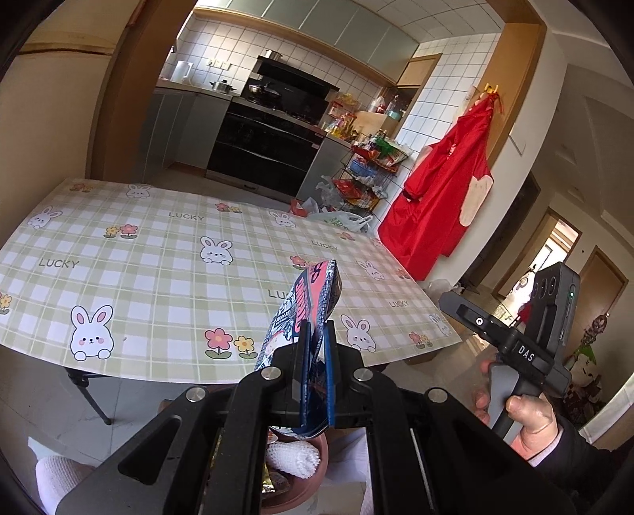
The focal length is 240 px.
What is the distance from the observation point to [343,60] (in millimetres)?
1884

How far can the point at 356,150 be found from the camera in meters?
1.78

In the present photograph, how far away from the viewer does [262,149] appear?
1.99 m

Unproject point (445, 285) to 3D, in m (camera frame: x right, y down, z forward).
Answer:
(0.770, 0.131, 1.296)

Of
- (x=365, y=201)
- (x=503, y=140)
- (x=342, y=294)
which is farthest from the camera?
(x=365, y=201)

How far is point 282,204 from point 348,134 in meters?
0.98

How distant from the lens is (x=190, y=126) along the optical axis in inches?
66.43

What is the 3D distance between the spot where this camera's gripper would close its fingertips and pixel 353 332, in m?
0.37

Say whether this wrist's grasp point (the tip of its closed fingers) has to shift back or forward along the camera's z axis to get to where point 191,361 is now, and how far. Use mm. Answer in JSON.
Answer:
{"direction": "forward", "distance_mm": 146}

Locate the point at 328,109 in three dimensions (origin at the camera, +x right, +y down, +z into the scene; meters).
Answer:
(0.141, -1.648, 2.246)

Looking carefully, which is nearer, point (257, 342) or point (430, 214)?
point (257, 342)

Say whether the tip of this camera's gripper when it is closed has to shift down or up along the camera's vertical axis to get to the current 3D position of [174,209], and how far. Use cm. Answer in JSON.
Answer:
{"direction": "up", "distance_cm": 17.3}

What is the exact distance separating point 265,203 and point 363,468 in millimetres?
2109

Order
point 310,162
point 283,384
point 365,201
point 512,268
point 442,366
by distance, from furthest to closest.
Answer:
point 512,268 > point 310,162 > point 365,201 > point 442,366 > point 283,384

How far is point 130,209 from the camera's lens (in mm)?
452

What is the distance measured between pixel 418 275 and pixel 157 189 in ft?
3.64

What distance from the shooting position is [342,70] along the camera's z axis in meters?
2.06

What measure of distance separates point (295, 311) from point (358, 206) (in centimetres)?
177.9

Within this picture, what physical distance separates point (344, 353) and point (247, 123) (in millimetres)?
2213

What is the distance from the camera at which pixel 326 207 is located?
189.1 cm

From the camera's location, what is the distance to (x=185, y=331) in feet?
1.01

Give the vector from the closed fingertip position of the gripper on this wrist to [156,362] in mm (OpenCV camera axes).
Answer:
(-205, 93, 117)

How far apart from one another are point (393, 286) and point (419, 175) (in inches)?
25.47

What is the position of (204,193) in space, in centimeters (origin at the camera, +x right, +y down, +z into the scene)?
(-88.6, -55.6, 175.4)

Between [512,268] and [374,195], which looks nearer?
[374,195]

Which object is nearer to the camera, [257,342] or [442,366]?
[257,342]

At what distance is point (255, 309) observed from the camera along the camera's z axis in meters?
0.41
